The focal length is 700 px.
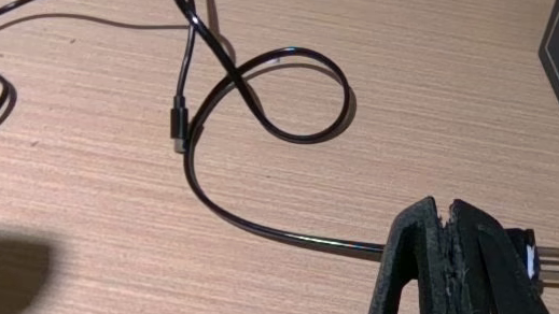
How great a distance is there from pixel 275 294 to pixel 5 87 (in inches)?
7.44

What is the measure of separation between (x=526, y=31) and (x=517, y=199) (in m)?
0.14

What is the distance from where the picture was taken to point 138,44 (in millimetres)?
423

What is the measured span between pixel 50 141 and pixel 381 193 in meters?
0.17

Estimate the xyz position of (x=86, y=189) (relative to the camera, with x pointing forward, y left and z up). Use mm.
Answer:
(349, 90, -17)

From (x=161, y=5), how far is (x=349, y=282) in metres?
0.23

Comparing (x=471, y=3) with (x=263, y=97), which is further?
(x=471, y=3)

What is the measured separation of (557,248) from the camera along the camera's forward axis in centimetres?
31.3

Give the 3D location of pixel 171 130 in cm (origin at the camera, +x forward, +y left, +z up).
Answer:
(36.6, 5.2, 1.2)

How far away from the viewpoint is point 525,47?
412 mm

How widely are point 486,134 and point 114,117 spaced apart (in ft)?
0.64

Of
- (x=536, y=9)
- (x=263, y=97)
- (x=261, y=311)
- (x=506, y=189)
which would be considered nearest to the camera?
(x=261, y=311)

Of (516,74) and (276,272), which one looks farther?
(516,74)

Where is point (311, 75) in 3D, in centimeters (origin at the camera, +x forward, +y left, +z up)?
(40.1, -2.0, 4.5)

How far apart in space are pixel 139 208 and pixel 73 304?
5.6 cm

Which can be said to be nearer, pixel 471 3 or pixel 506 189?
pixel 506 189

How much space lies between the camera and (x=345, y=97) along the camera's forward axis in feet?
1.24

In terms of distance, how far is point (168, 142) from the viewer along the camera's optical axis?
368mm

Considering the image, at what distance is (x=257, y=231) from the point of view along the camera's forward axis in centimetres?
32.5

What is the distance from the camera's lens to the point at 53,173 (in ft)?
1.17

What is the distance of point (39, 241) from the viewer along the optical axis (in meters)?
0.33

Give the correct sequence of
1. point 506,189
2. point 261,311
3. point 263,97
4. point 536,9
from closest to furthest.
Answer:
point 261,311 < point 506,189 < point 263,97 < point 536,9

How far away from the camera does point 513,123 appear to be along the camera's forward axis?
370mm
